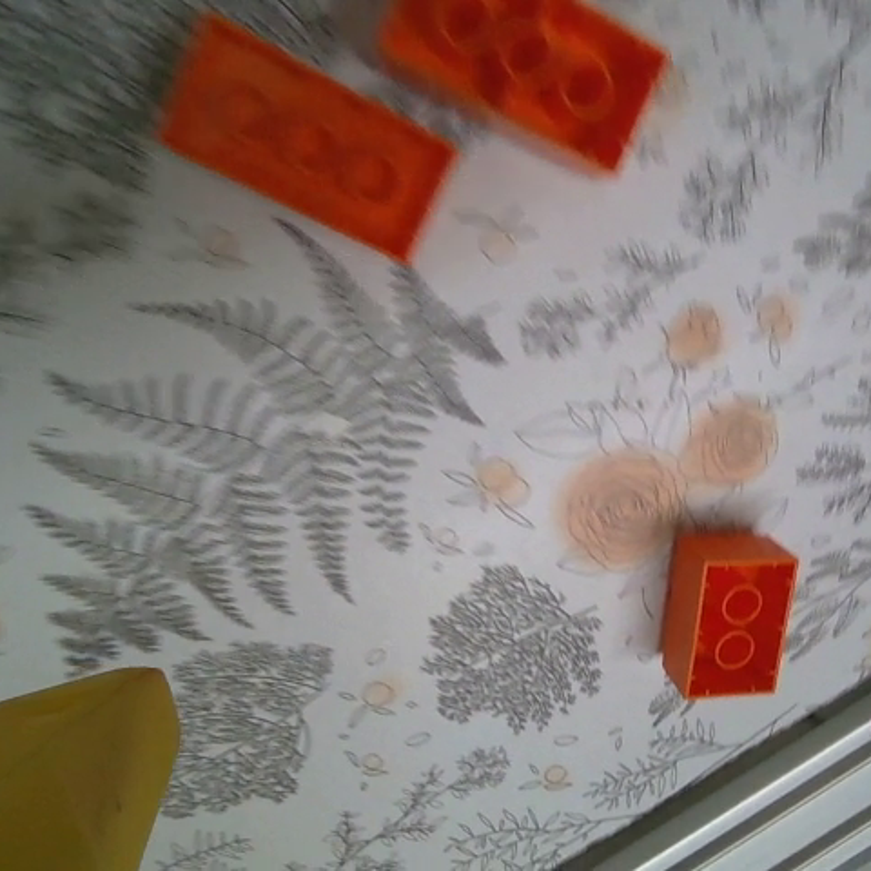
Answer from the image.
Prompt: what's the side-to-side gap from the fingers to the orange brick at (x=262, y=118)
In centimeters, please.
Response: 6.1 cm left

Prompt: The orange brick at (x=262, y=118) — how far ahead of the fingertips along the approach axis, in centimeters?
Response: 11.2 cm

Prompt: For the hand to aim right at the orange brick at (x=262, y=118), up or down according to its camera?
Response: up

